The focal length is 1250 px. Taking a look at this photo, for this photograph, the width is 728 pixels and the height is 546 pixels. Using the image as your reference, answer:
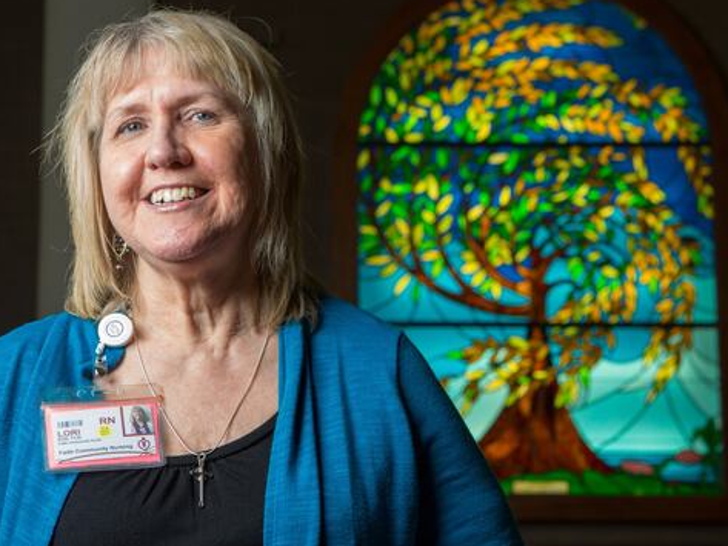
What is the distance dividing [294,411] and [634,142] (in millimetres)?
4255

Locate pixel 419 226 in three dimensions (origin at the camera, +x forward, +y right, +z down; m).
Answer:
(5.31, 0.23, -0.20)

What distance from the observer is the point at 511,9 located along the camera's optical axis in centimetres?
550

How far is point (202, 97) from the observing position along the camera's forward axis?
1444 mm

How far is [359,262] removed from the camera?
5.25 meters

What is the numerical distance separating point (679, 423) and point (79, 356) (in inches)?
162

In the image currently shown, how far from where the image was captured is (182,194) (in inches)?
55.8

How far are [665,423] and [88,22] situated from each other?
2.84 m

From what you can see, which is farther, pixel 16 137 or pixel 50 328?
pixel 16 137

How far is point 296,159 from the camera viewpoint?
5.16 ft

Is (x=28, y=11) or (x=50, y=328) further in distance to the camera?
(x=28, y=11)

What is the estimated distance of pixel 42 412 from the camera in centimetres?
140

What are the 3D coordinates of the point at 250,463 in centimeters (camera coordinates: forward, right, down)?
(138, -13, 21)

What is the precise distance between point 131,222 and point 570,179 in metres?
4.09

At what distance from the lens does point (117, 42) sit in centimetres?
149

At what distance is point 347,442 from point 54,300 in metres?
2.75

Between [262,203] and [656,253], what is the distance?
4039 millimetres

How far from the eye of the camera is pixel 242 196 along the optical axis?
1.45 m

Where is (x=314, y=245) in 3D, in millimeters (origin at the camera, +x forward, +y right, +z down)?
(5191, -204, -115)

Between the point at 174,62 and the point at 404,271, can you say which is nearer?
the point at 174,62

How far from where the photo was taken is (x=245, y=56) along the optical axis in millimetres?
1486
